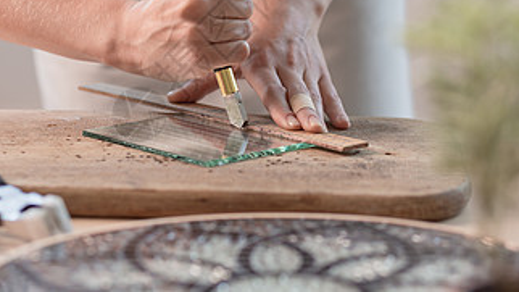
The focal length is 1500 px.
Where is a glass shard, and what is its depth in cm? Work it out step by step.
Location: (194, 139)
Edge pixels: (83, 131), (313, 146)
Size in the image = sqrt((313 - 83)**2 + (146 - 131)**2) = 230 px
Real size ~ 15.6 cm
Distance from the camera = focal length * real size / size in the image = 1500 * 15.6 / 230 = 101.7 cm
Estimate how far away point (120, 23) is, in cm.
106.7
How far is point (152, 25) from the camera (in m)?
1.06
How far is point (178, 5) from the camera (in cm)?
104.7
